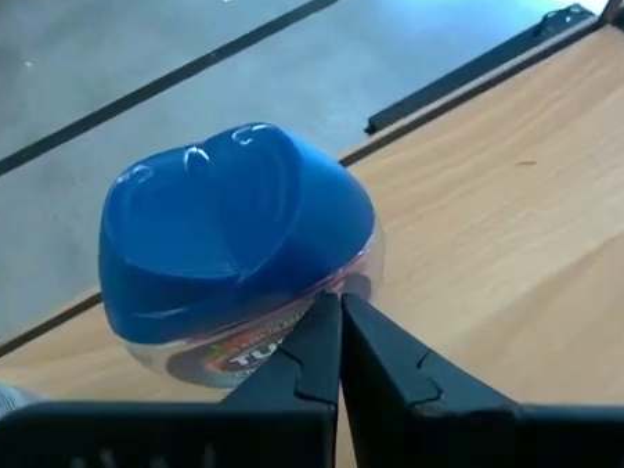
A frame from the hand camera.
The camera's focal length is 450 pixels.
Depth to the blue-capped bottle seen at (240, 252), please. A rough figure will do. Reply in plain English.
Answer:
The estimated depth of the blue-capped bottle seen at (240, 252) from the camera is 10 centimetres.
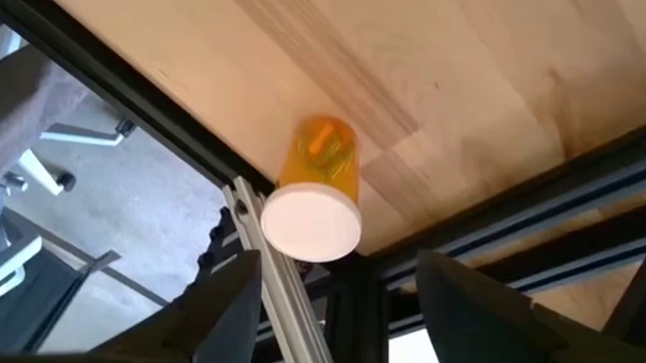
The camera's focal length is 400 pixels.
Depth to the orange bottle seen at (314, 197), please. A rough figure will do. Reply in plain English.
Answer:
The estimated depth of the orange bottle seen at (314, 197) from the camera is 17 centimetres.
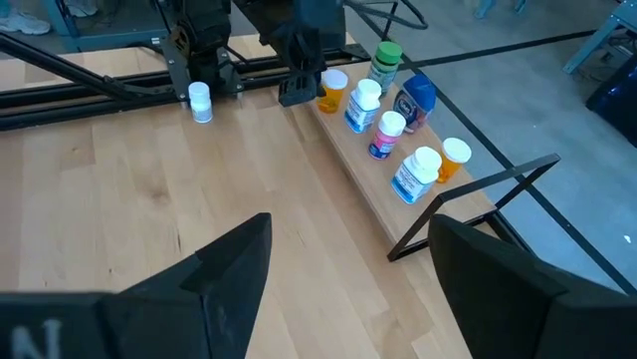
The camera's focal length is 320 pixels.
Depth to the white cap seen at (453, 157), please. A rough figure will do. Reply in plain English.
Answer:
The estimated depth of the white cap seen at (453, 157) from the camera is 49 centimetres.
